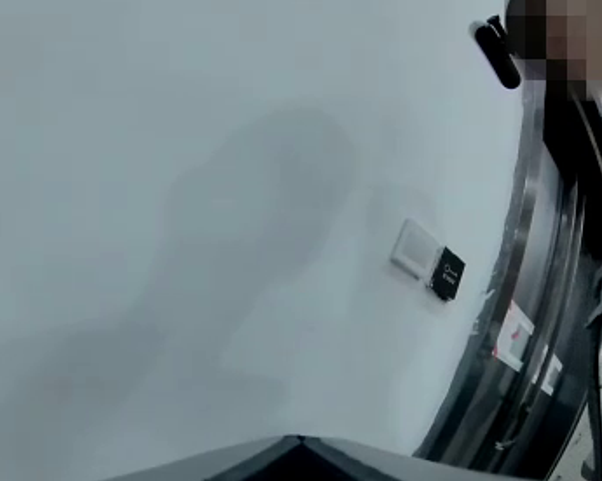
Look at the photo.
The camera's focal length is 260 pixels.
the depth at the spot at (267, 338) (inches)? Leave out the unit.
14.0
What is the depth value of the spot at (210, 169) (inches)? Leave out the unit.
13.7
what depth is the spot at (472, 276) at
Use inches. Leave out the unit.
21.1
